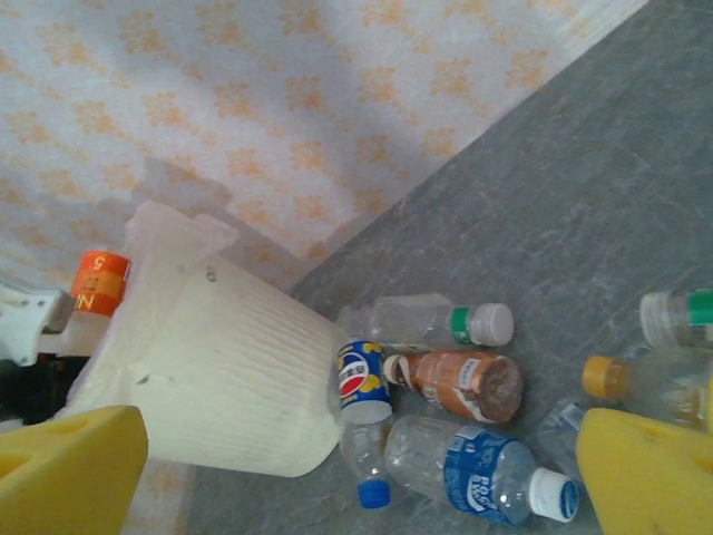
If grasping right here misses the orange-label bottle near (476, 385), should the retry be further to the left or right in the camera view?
Right
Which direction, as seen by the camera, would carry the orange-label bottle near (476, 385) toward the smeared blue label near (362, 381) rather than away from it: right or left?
Left
